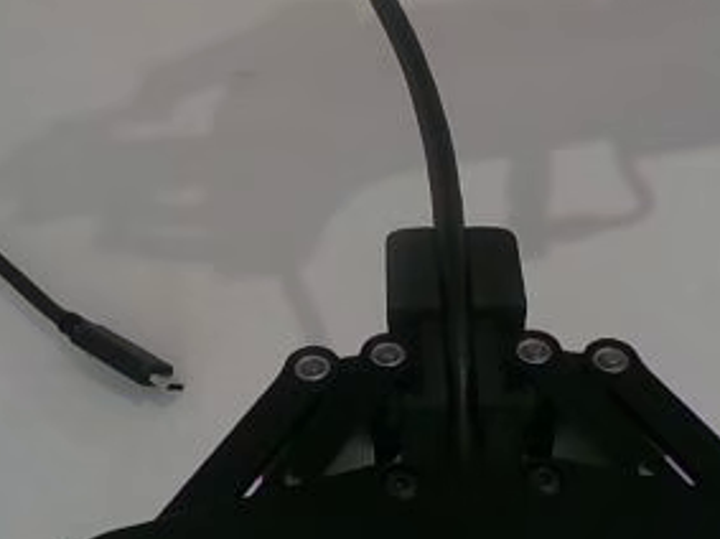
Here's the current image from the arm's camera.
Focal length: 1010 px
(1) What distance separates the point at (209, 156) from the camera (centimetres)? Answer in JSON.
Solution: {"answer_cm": 31.2}
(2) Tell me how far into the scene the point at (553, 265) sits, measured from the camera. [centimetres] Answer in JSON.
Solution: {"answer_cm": 25.9}
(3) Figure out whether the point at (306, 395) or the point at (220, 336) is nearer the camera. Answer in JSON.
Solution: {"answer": "point at (306, 395)"}
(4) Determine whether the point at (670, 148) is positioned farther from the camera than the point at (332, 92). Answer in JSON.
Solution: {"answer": false}
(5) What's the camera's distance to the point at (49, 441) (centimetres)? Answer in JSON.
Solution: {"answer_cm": 27.5}
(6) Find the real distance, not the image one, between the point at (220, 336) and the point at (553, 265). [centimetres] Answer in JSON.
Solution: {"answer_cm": 9.1}
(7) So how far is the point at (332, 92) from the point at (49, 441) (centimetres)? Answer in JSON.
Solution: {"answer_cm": 12.9}
